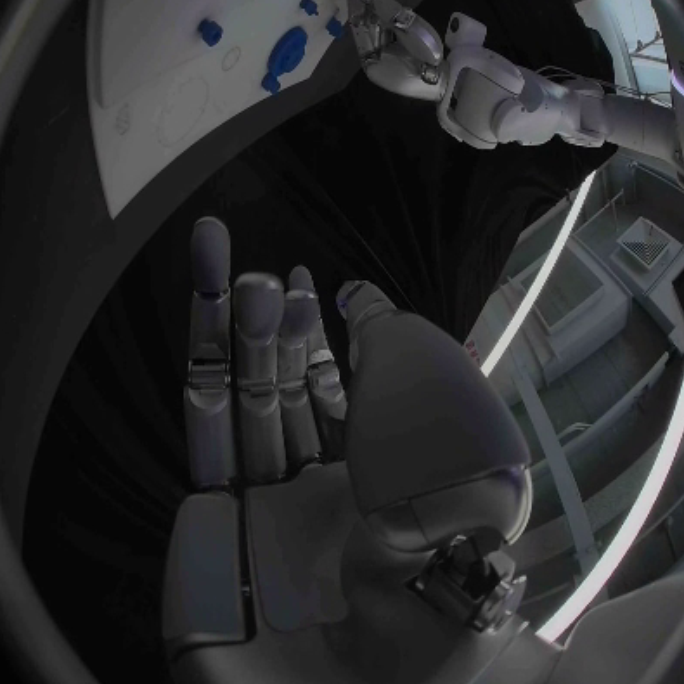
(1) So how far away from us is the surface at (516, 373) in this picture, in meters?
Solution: 1.78
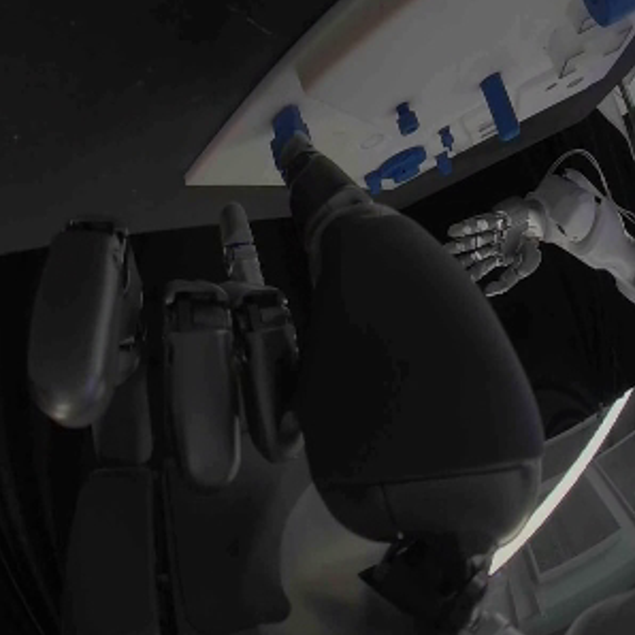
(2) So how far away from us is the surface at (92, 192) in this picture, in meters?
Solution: 0.15
